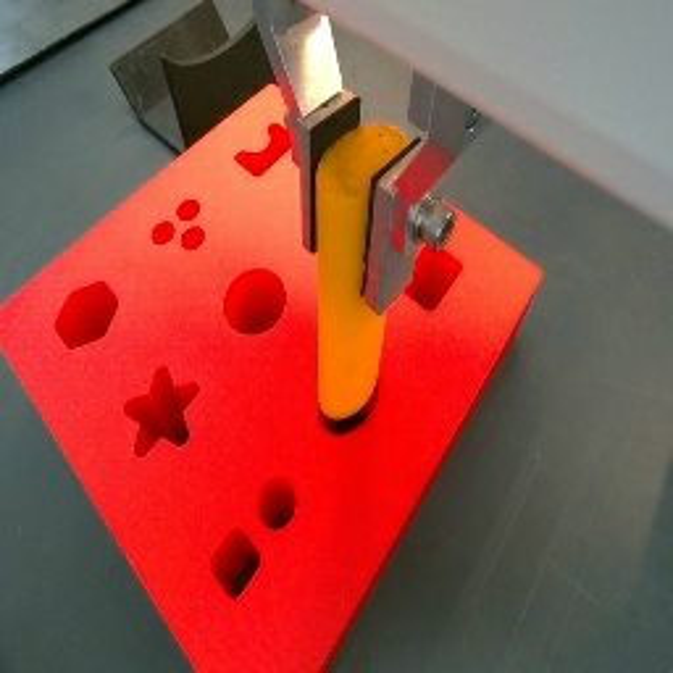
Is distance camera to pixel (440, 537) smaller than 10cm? no
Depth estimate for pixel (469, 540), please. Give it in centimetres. 22.3cm
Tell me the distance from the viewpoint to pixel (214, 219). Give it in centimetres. 26.0cm
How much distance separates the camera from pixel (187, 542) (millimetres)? 178mm
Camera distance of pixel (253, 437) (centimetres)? 19.8cm
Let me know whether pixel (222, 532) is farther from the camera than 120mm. yes
